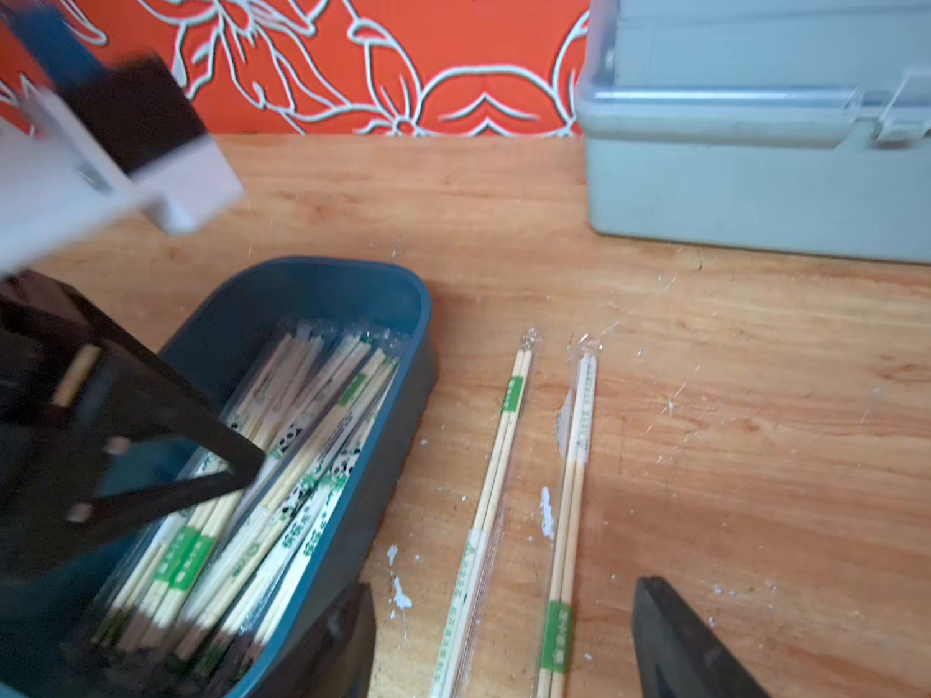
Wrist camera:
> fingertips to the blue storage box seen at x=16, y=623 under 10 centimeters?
No.
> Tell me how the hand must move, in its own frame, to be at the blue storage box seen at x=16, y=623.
23.7 centimeters left / 10.7 centimeters down / 6.4 centimeters forward.
